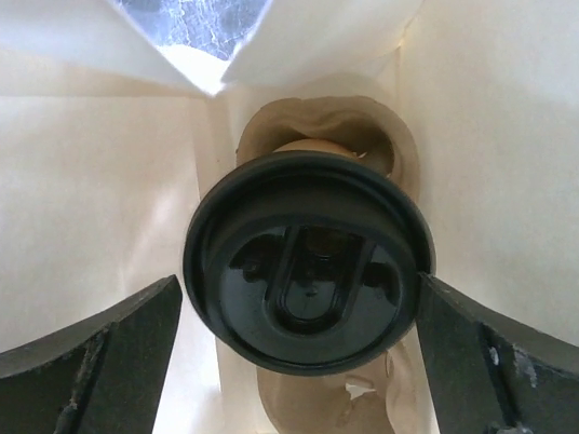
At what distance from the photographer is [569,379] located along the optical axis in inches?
2.40

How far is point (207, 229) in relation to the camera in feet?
0.475

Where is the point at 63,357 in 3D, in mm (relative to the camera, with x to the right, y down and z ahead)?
(-42, 26, 79)

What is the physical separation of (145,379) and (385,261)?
0.263ft

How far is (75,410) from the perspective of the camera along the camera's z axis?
8.0 cm

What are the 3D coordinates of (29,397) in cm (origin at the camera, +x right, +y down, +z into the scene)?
(-4.2, 2.9, 6.7)

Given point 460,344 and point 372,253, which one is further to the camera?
point 372,253

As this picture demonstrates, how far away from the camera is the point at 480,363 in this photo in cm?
9.2

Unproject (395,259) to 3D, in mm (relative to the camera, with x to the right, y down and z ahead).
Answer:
(35, 14, 136)

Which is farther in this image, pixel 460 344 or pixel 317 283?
pixel 317 283

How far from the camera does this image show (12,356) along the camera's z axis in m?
0.081

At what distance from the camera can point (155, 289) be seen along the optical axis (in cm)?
12.7

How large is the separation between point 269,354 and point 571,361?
10.0 cm

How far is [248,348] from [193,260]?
0.037 metres

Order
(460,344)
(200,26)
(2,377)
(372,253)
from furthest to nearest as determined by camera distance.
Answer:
(200,26)
(372,253)
(460,344)
(2,377)

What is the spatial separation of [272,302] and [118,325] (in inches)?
2.30

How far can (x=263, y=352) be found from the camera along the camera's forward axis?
0.150 m

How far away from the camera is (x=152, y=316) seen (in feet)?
0.396

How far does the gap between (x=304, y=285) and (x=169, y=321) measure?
1.81 inches

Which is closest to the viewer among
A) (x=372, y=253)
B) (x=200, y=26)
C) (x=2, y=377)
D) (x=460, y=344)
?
(x=2, y=377)

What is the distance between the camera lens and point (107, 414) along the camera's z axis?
93 mm

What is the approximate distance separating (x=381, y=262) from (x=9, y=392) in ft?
0.343

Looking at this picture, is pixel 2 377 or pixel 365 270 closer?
pixel 2 377
